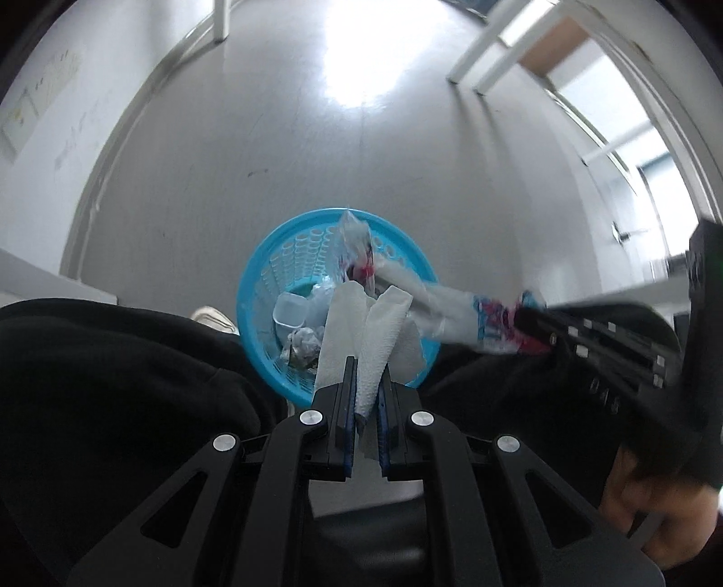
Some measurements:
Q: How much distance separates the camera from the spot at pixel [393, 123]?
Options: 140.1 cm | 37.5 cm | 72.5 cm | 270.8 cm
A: 72.5 cm
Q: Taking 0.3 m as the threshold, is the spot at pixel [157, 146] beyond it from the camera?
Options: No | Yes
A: Yes
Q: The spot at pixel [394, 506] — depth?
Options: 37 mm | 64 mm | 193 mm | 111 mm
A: 193 mm
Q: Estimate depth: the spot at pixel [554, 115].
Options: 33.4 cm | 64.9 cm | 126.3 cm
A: 126.3 cm
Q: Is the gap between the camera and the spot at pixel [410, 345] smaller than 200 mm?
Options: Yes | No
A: Yes
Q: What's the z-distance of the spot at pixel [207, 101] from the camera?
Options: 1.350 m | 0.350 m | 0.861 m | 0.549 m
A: 0.549 m
